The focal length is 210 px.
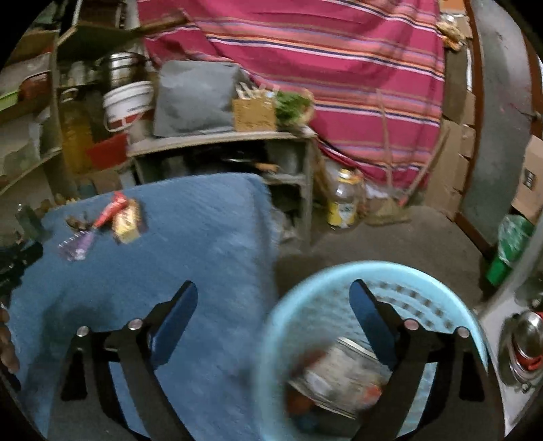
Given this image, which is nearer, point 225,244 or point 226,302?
point 226,302

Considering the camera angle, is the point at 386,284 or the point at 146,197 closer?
the point at 386,284

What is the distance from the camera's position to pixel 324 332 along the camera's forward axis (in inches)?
10.52

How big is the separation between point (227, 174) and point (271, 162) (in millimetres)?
445

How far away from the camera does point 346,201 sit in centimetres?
101.9

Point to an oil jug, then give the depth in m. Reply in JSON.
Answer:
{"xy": [344, 198], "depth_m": 1.016}

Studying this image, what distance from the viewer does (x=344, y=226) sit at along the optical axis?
3.504 ft

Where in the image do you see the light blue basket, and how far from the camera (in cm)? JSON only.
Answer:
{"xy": [339, 278], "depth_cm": 22.1}

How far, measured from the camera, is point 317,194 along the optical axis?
3.773 feet

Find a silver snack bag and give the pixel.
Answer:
(343, 377)

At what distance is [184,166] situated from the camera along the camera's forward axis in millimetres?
875

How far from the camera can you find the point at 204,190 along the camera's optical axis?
401mm

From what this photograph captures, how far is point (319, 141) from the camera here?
1106mm

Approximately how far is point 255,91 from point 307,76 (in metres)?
0.41

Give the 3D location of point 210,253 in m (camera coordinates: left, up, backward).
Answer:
(0.079, -0.039, -0.257)

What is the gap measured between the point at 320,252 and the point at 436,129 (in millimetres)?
1164

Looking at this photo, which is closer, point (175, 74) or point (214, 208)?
point (214, 208)

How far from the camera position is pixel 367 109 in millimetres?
996

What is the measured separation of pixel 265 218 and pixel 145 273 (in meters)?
0.26

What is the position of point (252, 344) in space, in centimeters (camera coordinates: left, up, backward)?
(1.8, -10.9, -16.5)
